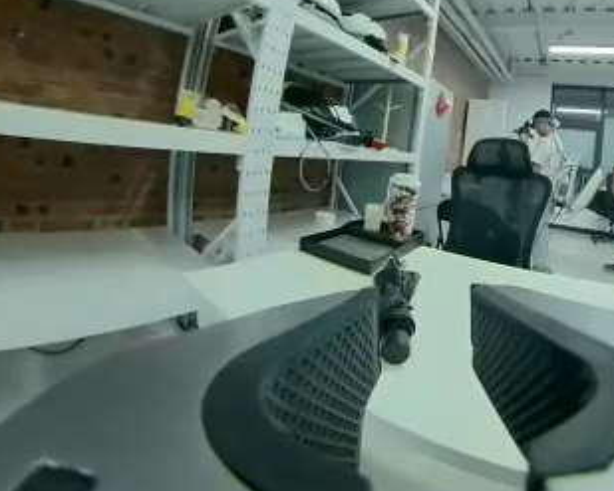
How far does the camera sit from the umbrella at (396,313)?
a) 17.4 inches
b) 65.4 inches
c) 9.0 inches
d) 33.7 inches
a
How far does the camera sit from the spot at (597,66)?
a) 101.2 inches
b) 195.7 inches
a
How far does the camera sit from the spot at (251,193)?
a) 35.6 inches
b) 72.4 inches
a
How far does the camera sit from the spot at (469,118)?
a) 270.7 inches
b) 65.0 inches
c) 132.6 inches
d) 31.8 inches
c
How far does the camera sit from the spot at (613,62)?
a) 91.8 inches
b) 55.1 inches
a
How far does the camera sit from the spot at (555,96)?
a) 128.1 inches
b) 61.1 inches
a
